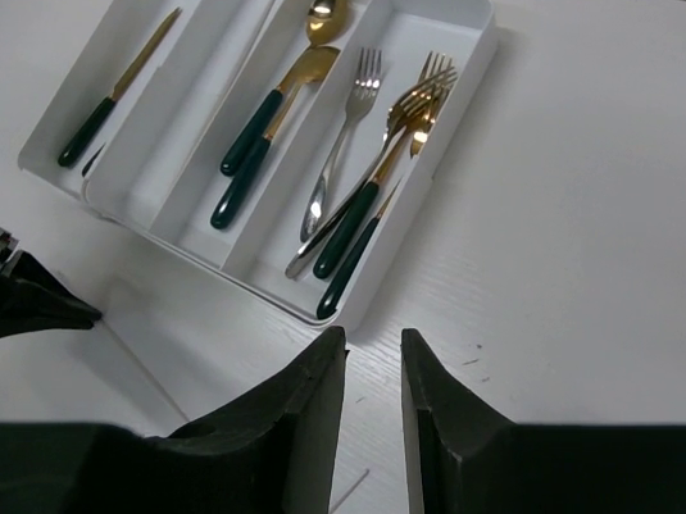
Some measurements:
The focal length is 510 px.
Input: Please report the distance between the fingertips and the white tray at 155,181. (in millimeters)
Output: 377 mm in a straight line.
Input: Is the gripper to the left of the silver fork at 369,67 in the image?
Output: no
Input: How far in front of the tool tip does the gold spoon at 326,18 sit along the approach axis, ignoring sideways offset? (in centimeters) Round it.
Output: Approx. 35 cm.
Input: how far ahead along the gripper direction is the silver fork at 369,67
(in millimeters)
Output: 306 mm along the approach axis.
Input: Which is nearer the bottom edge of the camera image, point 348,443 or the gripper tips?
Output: Point 348,443 is nearer the bottom of the camera image than the gripper tips.
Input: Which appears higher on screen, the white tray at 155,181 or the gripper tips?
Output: The white tray at 155,181 is higher in the picture.
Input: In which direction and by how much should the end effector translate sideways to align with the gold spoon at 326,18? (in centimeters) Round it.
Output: 5 cm left or so.
